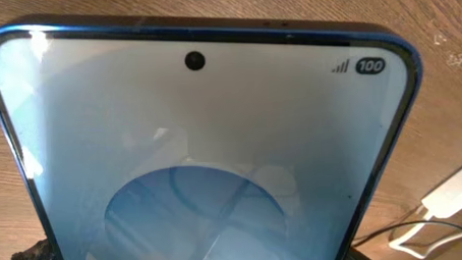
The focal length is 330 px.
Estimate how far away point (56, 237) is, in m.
0.08
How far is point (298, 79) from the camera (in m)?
0.06
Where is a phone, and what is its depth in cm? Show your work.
Position in the image: (200, 131)
Opposite edges: (19, 168), (379, 175)
Span in pixels = √((379 - 19)² + (175 - 168)²) = 360 px
True span ≈ 7.7 cm
Depth = focal length × true span / span in pixels = 330 × 7.7 / 360 = 7.1 cm
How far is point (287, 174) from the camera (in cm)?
7.1
